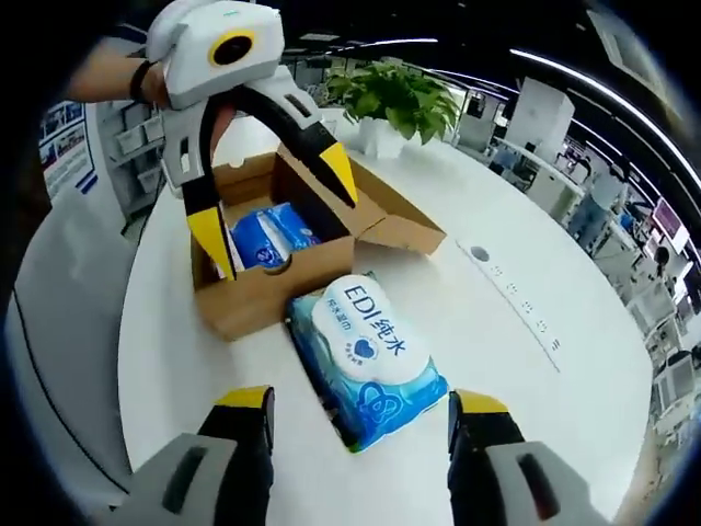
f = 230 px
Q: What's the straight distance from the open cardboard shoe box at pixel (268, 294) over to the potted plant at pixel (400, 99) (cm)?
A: Approx. 57.8cm.
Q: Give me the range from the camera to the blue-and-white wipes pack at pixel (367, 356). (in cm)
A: Approx. 16.2cm.
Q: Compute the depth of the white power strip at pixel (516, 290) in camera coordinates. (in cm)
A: Approx. 33.0cm.
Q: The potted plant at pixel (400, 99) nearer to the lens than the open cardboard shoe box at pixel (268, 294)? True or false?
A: False.
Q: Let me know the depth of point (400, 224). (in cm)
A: Approx. 22.0cm.
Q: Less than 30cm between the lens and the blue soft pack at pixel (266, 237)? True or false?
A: True.
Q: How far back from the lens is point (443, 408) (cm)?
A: Approx. 20.2cm.
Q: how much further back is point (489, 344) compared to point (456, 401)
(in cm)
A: Approx. 16.4cm.
